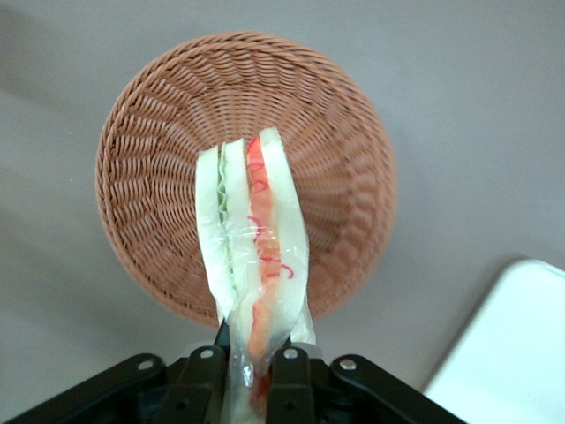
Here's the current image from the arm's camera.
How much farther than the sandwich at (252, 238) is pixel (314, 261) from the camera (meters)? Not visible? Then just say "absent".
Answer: 0.225m
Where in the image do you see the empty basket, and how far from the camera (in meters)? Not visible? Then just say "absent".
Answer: (168, 150), 0.366m
